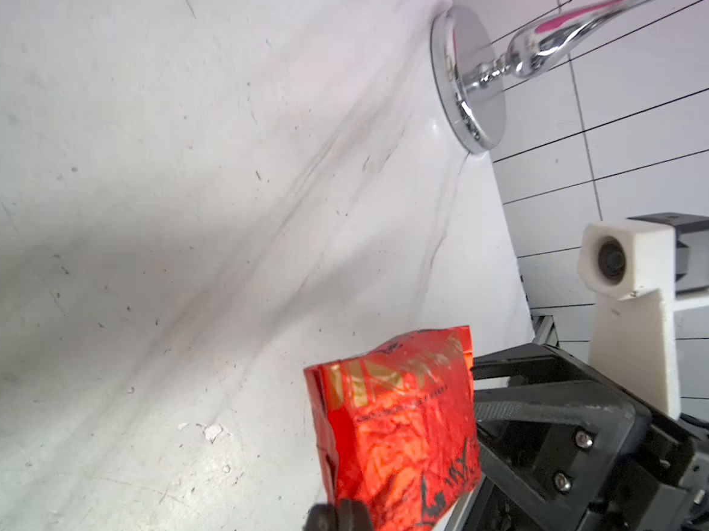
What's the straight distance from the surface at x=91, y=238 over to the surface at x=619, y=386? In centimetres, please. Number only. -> 23.3
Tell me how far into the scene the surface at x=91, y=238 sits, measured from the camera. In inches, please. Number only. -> 6.0
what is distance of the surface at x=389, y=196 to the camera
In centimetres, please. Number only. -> 33.3
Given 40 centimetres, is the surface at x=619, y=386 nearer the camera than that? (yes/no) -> Yes.
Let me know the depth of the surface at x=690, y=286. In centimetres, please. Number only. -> 17.6
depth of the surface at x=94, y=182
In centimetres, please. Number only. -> 15.7
